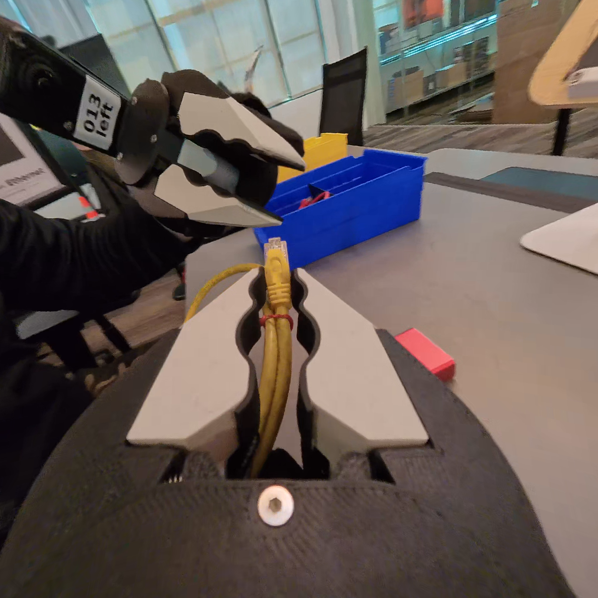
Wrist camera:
### Which is the more distant of the blue bin at pixel (359, 213) and the connector at pixel (274, 246)?
The blue bin

### So how far away from us is the surface at (287, 455) in this picture?
259 millimetres

### I'm wondering how far the blue bin at pixel (359, 213) is from the connector at pixel (274, 246).
386 millimetres

### In three-dimensional space, how far apart are the surface at (519, 149) and the surface at (287, 455)?
3130 millimetres

### the depth at the surface at (357, 224)?
514 millimetres

### What distance separates the surface at (53, 554) from the camera?
42 millimetres

